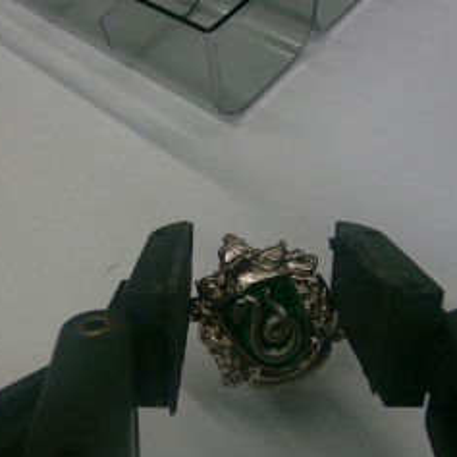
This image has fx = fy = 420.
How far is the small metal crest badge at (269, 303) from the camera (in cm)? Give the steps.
Actual span: about 2.9 cm
Endpoints: (199, 329), (324, 284)
Span in the image = sqrt((324 - 199)^2 + (329 - 284)^2) = 133 px
Distance = focal length * actual span / span in the image = 420 * 2.9 / 133 = 9.2 cm
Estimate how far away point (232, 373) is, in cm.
8.9
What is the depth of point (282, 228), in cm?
14.3
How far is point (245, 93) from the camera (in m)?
0.16
